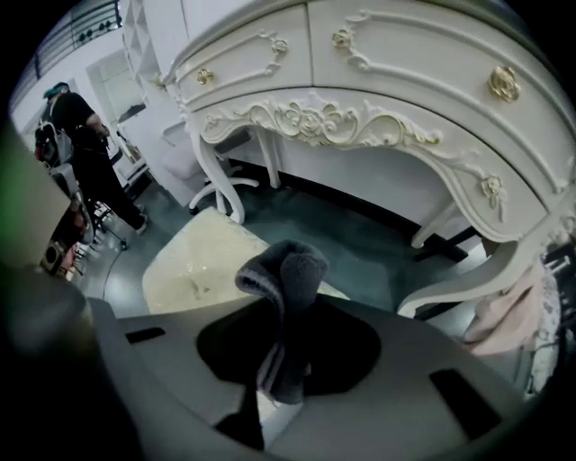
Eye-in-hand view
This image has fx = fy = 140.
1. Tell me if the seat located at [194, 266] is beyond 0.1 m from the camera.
yes
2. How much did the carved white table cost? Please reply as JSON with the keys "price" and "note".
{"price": null, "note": "The photo doesn't show what the table cost, so I can't tell."}
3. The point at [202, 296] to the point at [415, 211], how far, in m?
0.845 m
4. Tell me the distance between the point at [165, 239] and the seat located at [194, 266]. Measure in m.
1.031 m
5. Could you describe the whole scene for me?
A gripper holds a dark grey cloth in front of an ornate white table with carved floral trim and gold-coloured knobs. The floor is a dark greenish grey, and a pale cream object sits below the table. In the background on the left, a person in dark clothes stands near some chairs and other equipment.
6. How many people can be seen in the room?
One person can be seen.
